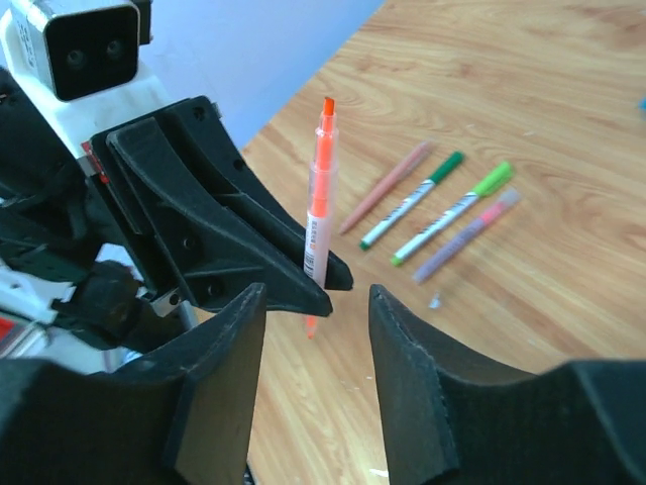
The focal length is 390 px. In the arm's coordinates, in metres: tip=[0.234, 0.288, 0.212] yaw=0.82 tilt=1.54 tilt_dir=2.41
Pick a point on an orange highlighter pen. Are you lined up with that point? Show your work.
Orange highlighter pen: pixel (324, 169)
Spot straight below the gripper: (452, 414)
Offset right in the image ≈ 0.025 m, ignoring height (the point only appears left of the landing spot because of the viewpoint)
Offset up in the image ≈ 0.027 m
Image right, in the arm's axes = (cos(yaw), sin(yaw)) = (cos(0.82), sin(0.82)) = (0.682, 0.731)
Image up, in the arm's axes = (-sin(yaw), cos(yaw)) = (-0.731, 0.682)
Move = offset right × image right + offset up × image up = 0.025 × (0.682, 0.731) + 0.027 × (-0.731, 0.682) = (-0.003, 0.037) m
Target = tip + move = (0.234, 0.288) + (-0.003, 0.037) = (0.231, 0.325) m
Length of the move = √((-0.003)² + 0.037²) = 0.037 m
Lined up (within 0.02 m)? 0.037 ≥ 0.02, so no
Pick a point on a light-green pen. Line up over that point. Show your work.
Light-green pen: pixel (501, 174)
Spot straight below the gripper: (452, 414)
Offset right in the image ≈ 0.090 m
Offset up in the image ≈ 0.194 m
Image right, in the arm's axes = (cos(yaw), sin(yaw)) = (cos(0.82), sin(0.82)) = (0.682, 0.731)
Image up, in the arm's axes = (-sin(yaw), cos(yaw)) = (-0.731, 0.682)
Move = offset right × image right + offset up × image up = 0.090 × (0.682, 0.731) + 0.194 × (-0.731, 0.682) = (-0.080, 0.198) m
Target = tip + move = (0.234, 0.288) + (-0.080, 0.198) = (0.154, 0.486) m
Length of the move = √((-0.080)² + 0.198²) = 0.214 m
Already lined up (within 0.02 m)? 0.214 ≥ 0.02, so no
